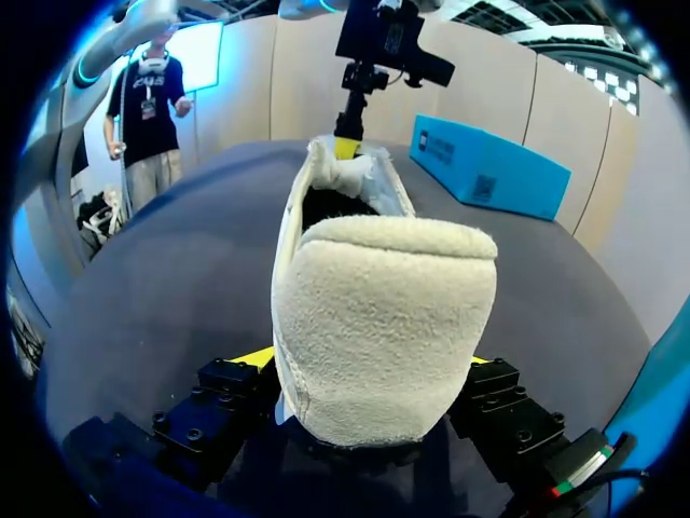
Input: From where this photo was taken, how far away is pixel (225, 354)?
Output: 5.0 inches from the camera.
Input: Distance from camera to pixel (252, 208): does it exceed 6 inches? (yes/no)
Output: yes
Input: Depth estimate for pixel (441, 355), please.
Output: The depth is 2.3 inches.
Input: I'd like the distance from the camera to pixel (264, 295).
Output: It's 6.9 inches away.
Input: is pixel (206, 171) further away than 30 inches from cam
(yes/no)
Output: no
